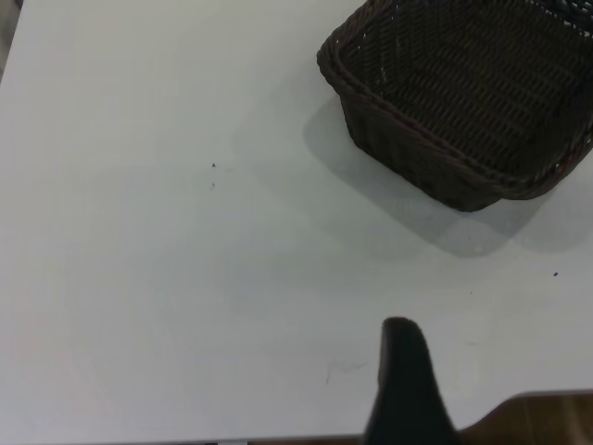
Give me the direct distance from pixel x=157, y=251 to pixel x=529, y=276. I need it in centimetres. 30.1
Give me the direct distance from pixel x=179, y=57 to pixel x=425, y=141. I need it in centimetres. 29.6
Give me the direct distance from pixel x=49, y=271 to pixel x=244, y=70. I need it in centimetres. 25.7
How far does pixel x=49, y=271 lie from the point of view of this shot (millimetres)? 469
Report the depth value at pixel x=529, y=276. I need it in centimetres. 45.1
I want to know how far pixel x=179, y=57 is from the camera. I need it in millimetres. 568
